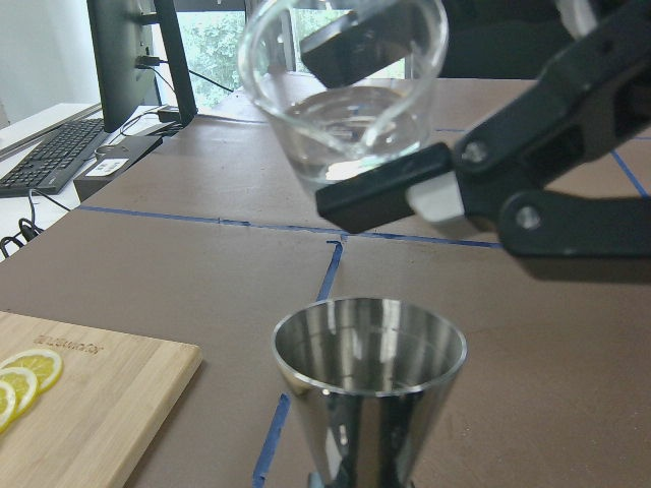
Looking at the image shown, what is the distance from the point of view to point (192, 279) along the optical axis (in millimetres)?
536

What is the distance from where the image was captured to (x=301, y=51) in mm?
139

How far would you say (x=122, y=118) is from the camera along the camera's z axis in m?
0.901

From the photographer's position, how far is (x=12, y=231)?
0.841 meters

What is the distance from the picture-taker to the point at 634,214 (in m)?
0.092

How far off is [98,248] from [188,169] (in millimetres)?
247

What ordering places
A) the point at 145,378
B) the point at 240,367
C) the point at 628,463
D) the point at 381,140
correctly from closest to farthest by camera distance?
1. the point at 381,140
2. the point at 628,463
3. the point at 145,378
4. the point at 240,367

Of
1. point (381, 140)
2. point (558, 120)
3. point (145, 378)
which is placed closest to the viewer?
point (558, 120)

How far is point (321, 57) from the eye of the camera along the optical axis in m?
0.140

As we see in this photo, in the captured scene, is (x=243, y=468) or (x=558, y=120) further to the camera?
(x=243, y=468)

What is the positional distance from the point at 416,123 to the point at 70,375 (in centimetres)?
38.3

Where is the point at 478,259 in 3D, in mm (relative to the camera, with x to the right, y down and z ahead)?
(176, 15, 548)

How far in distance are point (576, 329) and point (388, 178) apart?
1.315 feet

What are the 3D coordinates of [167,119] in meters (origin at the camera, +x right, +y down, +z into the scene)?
(-0.410, -0.329, 1.223)

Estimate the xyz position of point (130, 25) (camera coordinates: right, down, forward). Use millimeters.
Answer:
(-387, -438, 934)

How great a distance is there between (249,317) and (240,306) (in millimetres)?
21

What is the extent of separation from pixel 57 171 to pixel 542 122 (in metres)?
1.110

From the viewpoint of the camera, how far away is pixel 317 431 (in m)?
0.166

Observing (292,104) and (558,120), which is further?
(292,104)

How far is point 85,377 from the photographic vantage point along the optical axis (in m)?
0.392

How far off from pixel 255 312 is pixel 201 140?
1.734 feet

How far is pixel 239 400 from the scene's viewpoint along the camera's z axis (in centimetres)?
39.1

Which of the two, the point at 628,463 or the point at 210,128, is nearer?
the point at 628,463
